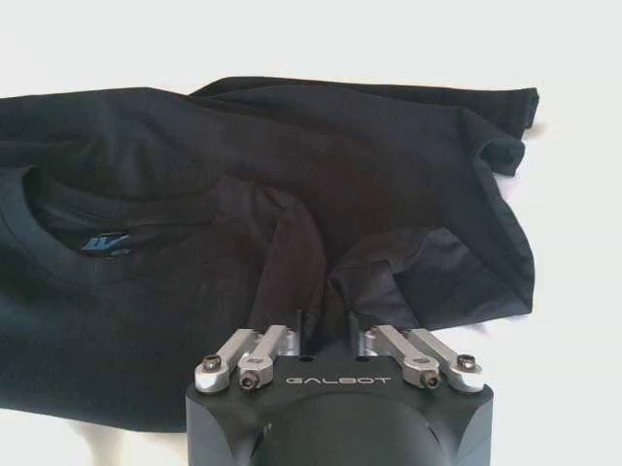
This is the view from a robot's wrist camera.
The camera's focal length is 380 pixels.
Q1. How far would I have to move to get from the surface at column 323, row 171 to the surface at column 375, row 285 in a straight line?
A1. 11 cm.

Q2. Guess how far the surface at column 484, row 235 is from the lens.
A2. 25 cm.

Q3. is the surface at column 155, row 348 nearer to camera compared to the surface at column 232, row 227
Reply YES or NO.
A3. YES.

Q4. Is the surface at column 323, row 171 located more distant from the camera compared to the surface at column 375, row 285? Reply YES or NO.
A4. YES.

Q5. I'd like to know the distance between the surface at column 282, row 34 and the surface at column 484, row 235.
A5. 32 cm.

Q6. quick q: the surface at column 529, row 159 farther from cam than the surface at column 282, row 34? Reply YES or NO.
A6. NO.

